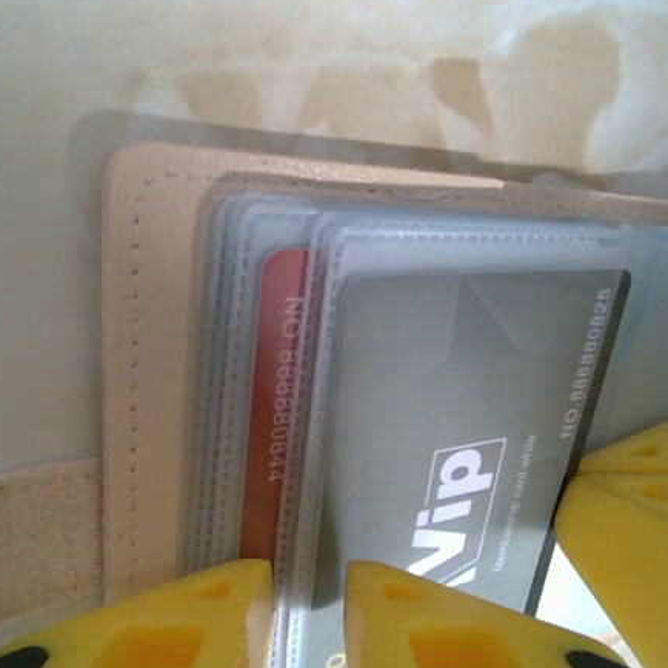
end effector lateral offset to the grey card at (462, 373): 24 millimeters to the right
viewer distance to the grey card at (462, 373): 93 millimeters
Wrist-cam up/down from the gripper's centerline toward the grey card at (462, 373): up
